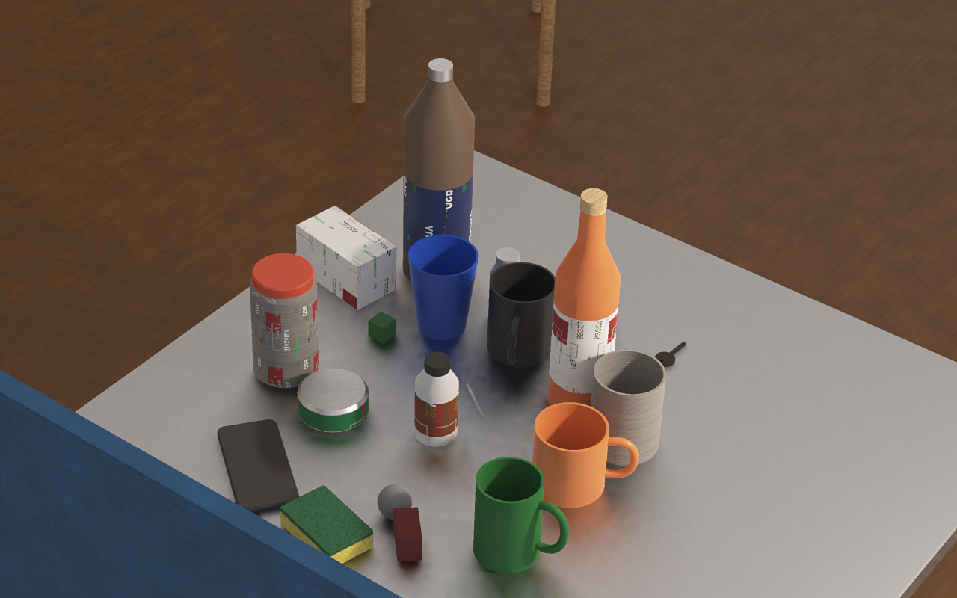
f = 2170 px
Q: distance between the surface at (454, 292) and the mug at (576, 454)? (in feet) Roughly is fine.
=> 1
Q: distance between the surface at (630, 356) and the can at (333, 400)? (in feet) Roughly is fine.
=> 1
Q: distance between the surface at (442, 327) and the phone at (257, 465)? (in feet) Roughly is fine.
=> 1
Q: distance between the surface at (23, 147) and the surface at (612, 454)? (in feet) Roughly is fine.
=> 7
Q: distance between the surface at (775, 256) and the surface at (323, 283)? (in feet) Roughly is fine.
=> 5
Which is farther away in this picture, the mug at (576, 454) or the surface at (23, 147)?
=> surface at (23, 147)
